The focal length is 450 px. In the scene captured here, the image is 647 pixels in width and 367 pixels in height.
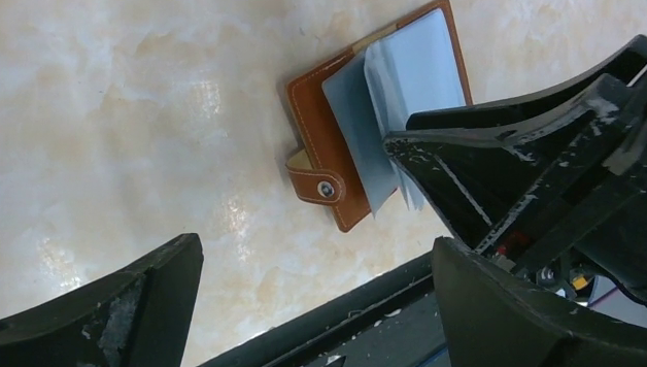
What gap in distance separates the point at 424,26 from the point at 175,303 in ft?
0.852

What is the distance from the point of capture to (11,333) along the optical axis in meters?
0.067

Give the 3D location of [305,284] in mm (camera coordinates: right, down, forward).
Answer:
(-12, 67, 294)

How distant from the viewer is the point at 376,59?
0.284 m

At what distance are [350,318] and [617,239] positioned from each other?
7.71 inches

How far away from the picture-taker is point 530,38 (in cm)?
40.1

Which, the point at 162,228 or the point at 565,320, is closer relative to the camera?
the point at 565,320

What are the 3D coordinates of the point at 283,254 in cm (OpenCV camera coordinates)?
(-2.5, 4.5, 28.0)

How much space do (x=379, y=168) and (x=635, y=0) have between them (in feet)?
1.409

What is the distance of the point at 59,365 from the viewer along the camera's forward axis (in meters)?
0.066

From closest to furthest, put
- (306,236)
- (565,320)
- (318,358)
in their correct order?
1. (565,320)
2. (306,236)
3. (318,358)

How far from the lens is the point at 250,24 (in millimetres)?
244

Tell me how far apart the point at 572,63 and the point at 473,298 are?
42.9 centimetres

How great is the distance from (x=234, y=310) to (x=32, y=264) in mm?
111

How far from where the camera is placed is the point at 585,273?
52.6 cm

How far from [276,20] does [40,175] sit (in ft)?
0.479

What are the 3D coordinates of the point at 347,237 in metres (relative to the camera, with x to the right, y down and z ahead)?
(0.016, 0.038, 0.310)

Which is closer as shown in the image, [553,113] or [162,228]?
[553,113]

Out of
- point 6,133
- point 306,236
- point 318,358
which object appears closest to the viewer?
point 6,133

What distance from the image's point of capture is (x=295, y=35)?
26.1cm

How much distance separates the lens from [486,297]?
0.329 ft

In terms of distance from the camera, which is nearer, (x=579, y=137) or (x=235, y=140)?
(x=579, y=137)

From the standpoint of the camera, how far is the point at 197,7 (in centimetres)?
22.6
